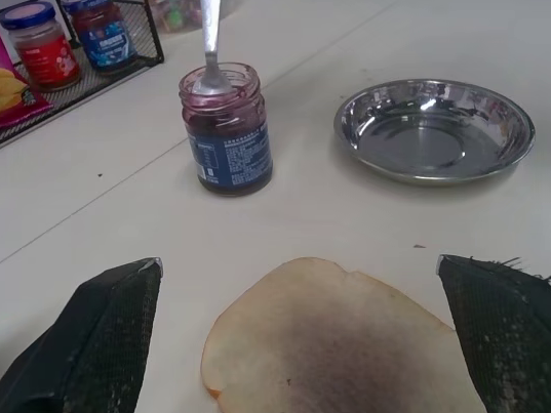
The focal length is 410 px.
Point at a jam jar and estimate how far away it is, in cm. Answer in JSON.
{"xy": [225, 124], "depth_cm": 26.4}
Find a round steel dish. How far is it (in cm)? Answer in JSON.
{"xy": [422, 131], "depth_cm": 32.5}
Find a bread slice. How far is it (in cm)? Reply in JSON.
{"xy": [340, 379], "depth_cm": 18.0}
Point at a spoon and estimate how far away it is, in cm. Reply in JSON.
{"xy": [213, 83], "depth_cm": 26.1}
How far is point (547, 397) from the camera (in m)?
0.065
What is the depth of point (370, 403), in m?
0.171
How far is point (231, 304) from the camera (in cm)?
22.1
